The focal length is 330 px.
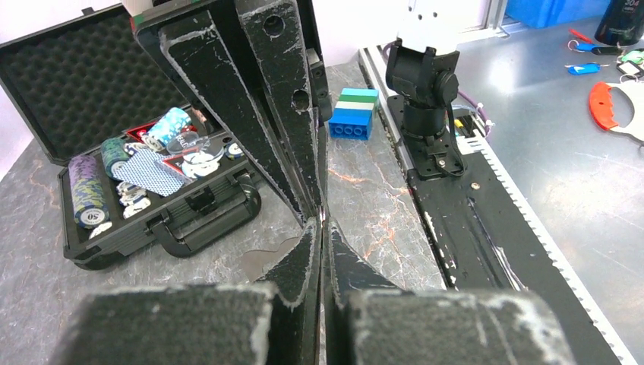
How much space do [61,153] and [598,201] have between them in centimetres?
77.3

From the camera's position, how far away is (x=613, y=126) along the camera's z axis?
18.44 inches

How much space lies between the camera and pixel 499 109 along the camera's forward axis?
535 mm

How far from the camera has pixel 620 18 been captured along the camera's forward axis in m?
0.572

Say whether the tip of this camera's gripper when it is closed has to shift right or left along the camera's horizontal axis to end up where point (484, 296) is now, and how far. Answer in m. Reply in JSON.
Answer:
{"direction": "right", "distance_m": 0.018}

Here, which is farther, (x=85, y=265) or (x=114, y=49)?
(x=114, y=49)

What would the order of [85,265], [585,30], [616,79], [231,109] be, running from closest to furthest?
[231,109]
[85,265]
[616,79]
[585,30]

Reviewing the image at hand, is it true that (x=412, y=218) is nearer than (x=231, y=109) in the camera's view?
No

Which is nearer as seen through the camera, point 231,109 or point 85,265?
point 231,109

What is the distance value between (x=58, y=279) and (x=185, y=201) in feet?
0.668

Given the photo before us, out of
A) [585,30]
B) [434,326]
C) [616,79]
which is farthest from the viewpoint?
[585,30]

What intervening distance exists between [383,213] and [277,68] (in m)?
0.328

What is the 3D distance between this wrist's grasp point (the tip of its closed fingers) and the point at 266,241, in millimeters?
296

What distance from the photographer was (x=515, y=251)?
0.372 metres

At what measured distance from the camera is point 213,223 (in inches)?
16.97

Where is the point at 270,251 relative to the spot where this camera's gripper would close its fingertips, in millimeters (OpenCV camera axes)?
(-70, 68, 270)

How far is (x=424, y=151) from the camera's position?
0.479 m

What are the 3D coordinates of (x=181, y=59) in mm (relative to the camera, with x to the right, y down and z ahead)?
(-54, -46, 121)

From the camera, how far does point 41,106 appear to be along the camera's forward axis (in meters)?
0.528

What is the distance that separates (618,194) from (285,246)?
1.373ft

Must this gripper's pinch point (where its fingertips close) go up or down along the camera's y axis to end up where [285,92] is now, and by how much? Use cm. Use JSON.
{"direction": "up", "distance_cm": 5.7}

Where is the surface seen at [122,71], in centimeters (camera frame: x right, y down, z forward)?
(-35.6, -19.6, 56.7)

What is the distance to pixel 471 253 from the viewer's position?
0.379m

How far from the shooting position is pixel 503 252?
1.221 ft

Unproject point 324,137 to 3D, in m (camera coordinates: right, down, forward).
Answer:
(-0.002, -0.029, 0.207)

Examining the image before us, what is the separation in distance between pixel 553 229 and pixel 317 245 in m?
0.384

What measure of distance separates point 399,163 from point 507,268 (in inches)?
8.20
